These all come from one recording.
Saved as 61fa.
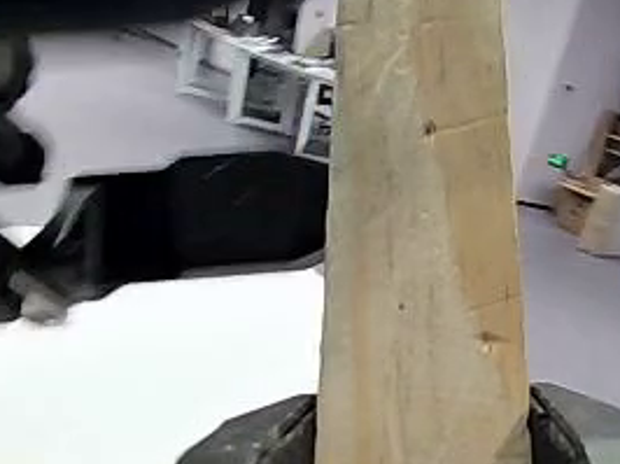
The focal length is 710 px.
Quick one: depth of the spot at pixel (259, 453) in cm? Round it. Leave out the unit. 8
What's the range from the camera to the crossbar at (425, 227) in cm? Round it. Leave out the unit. 11
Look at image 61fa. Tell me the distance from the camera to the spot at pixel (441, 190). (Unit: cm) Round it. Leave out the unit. 11
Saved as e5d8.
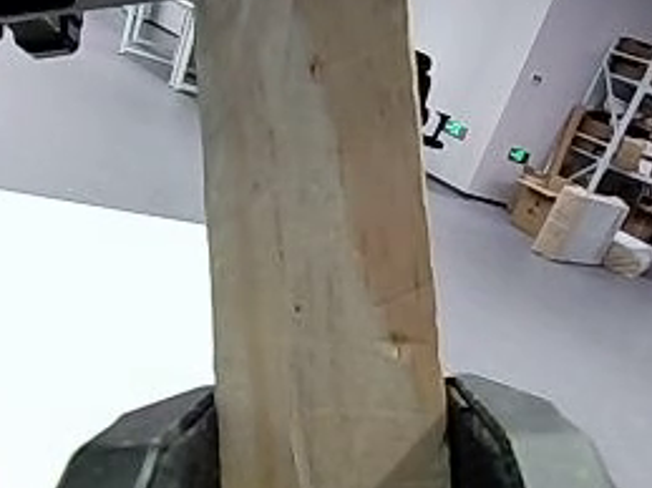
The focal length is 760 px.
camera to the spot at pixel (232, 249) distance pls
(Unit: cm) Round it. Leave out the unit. 10
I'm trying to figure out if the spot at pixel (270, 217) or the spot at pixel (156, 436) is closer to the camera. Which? spot at pixel (156, 436)
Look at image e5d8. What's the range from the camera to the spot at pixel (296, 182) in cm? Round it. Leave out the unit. 11
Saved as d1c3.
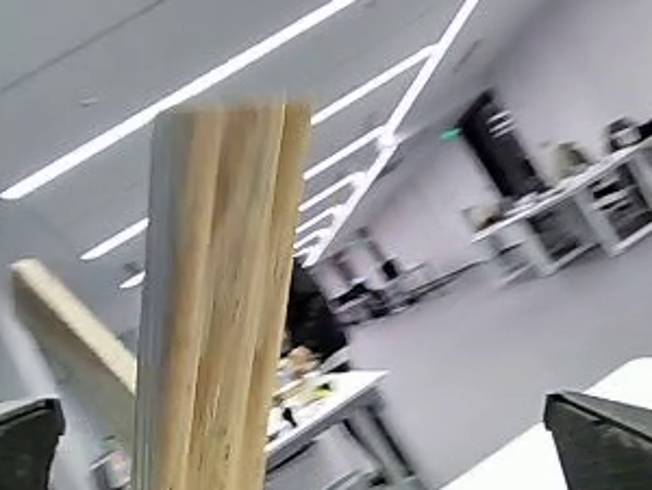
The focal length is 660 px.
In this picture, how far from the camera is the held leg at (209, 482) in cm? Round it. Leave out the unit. 19
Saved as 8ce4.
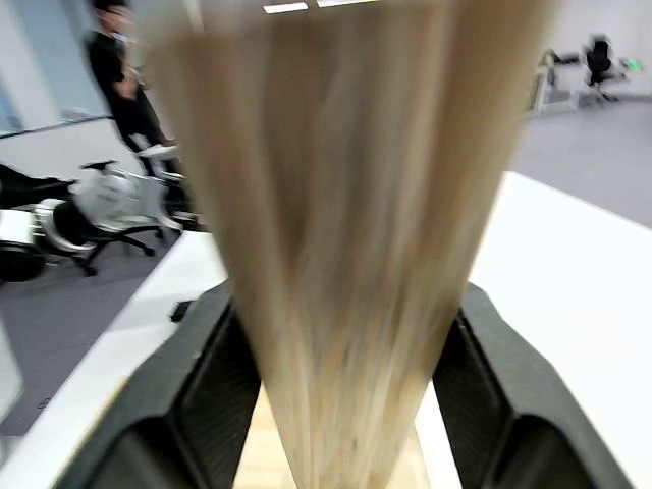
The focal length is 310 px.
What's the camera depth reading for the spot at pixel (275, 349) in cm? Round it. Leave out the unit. 7
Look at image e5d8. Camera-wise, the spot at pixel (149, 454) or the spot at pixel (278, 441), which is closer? spot at pixel (149, 454)
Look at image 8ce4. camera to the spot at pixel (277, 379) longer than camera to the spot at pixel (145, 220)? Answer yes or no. No.
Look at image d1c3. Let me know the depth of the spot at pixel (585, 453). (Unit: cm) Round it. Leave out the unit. 8
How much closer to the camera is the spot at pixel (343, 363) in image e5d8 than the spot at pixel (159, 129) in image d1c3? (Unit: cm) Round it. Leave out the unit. 7
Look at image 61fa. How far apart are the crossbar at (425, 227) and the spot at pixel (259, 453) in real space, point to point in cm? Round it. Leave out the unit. 4
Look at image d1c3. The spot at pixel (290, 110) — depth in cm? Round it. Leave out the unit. 18
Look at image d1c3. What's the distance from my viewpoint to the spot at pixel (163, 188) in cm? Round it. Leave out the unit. 17
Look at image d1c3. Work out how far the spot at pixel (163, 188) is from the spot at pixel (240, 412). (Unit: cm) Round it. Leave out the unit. 7
